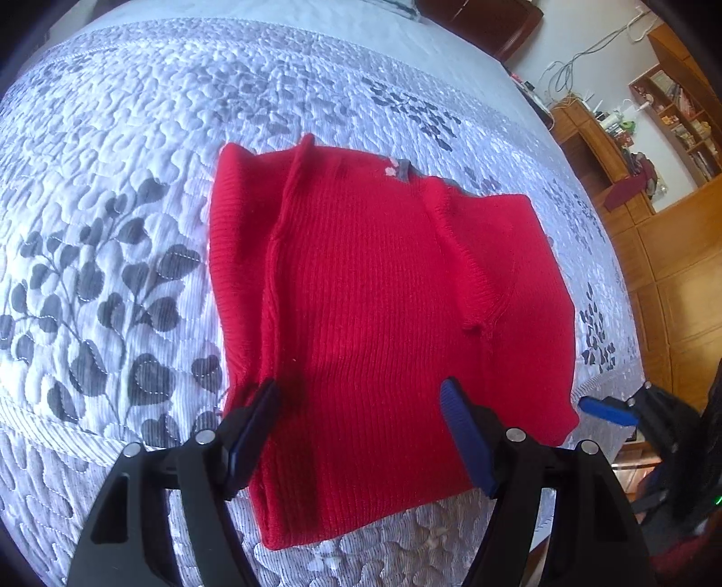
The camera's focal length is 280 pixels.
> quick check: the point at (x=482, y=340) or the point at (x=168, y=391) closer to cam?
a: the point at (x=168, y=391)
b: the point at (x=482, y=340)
a
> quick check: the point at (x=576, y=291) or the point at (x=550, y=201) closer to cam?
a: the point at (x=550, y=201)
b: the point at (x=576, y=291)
b
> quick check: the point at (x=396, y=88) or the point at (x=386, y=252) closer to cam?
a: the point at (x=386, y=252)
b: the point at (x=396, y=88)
a
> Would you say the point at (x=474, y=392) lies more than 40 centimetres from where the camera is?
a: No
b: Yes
a
